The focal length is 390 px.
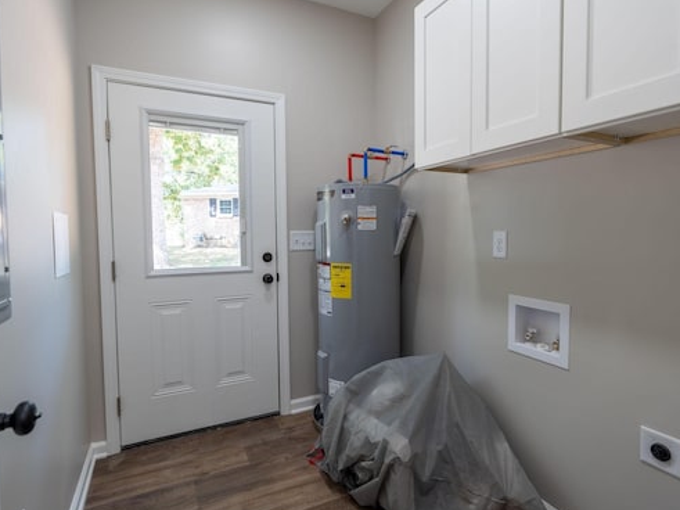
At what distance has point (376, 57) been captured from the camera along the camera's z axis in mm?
2699

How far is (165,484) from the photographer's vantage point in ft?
6.38

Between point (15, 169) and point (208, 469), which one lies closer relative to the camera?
point (15, 169)

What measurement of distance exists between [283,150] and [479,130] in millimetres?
1409

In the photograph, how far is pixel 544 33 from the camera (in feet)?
3.71

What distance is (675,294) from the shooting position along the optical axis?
1155 mm

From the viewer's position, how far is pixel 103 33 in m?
2.08

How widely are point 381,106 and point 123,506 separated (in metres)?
2.62

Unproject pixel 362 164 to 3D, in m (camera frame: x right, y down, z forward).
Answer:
(0.16, -0.64, 2.71)

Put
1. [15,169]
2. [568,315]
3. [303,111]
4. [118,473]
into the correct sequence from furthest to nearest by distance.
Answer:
[303,111], [118,473], [568,315], [15,169]

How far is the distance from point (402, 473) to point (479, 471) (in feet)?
1.02

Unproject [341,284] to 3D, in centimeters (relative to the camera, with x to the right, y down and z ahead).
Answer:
(1, 17, 224)

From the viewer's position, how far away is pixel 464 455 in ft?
5.16

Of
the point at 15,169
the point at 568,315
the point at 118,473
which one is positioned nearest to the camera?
the point at 15,169

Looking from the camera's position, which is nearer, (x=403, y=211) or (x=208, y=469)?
(x=208, y=469)

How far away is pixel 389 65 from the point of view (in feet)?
8.37

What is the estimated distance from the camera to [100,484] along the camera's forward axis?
196 cm

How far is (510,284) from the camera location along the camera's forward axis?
1.70m

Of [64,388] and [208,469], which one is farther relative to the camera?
[208,469]

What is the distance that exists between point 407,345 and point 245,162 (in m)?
1.54

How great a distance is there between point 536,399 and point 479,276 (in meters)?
0.59

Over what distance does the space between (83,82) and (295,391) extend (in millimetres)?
2152

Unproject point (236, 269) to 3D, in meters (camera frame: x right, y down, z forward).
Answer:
(-0.64, 0.09, 2.44)
